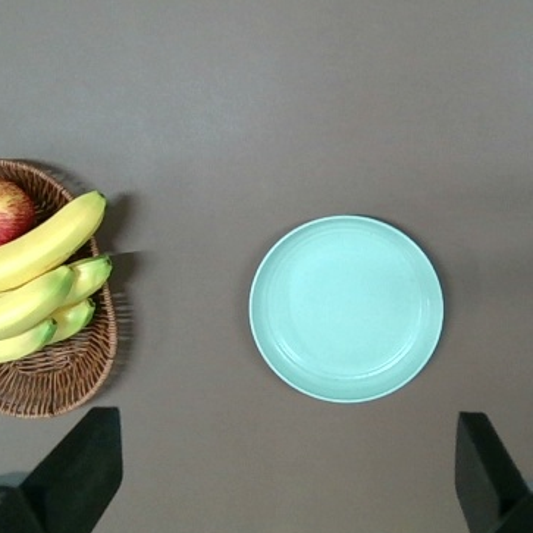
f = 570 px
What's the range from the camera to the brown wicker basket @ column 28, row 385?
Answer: ~62.3 cm.
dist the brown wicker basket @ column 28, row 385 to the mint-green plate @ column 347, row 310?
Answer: ~36.2 cm.
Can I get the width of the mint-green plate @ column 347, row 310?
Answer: ~20.1 cm.
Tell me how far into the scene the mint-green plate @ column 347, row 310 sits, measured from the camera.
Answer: ~60.4 cm.
